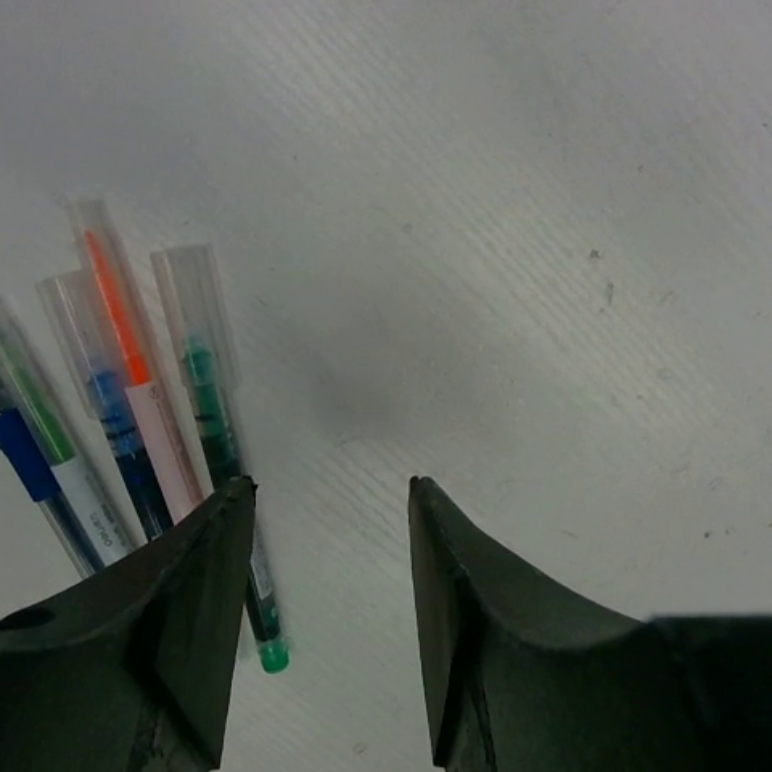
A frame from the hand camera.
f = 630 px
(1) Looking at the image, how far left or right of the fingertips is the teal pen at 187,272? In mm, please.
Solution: 46 mm to the left.
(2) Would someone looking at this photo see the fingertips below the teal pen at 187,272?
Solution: Yes.
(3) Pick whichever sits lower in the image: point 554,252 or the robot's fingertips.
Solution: The robot's fingertips are lower in the image.
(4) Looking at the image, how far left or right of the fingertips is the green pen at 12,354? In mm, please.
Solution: 100 mm to the left.
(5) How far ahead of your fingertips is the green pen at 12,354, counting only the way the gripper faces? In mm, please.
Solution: Approximately 53 mm.
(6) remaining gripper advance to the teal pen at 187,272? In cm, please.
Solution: Looks like 6.8 cm.
